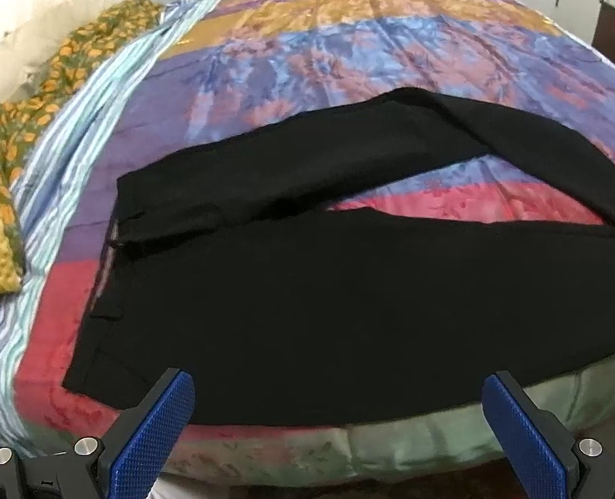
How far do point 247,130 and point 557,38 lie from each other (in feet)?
2.663

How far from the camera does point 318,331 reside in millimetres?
260

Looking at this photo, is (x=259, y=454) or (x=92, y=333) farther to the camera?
(x=92, y=333)

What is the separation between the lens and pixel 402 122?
0.375m

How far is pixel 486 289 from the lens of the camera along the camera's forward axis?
0.249 m

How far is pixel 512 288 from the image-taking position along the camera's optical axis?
9.62 inches

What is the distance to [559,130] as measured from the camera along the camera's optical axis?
0.326 meters

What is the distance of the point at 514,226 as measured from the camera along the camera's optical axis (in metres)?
0.276

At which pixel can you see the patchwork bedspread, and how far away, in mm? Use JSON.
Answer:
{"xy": [340, 53], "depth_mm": 595}

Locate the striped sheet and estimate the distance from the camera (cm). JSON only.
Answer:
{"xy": [75, 126], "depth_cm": 57.5}

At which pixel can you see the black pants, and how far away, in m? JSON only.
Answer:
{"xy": [340, 288], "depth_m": 0.278}

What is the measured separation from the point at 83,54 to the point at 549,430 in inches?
46.57

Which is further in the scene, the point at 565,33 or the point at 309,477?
the point at 565,33

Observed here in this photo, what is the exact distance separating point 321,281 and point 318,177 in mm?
115

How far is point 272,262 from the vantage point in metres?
0.305

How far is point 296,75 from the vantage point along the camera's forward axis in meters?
0.561

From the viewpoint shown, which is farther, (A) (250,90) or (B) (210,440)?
(A) (250,90)

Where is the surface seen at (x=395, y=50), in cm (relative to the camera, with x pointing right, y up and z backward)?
(16.0, 38.8, -57.1)

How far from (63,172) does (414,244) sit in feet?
2.065

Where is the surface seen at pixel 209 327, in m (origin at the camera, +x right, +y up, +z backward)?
(-0.083, -0.064, -0.276)

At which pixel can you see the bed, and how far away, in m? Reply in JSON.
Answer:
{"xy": [396, 448], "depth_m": 0.209}
